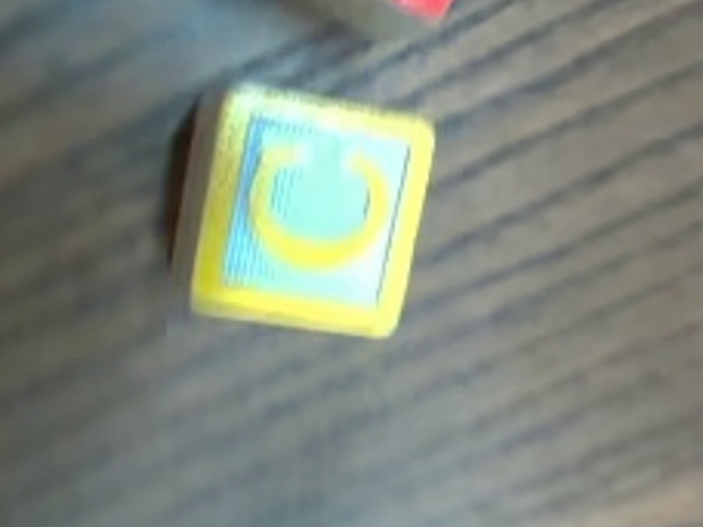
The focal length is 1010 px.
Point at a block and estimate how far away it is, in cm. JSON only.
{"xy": [309, 164], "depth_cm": 13.3}
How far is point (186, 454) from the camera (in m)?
0.169
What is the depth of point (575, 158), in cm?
17.1
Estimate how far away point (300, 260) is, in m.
0.135
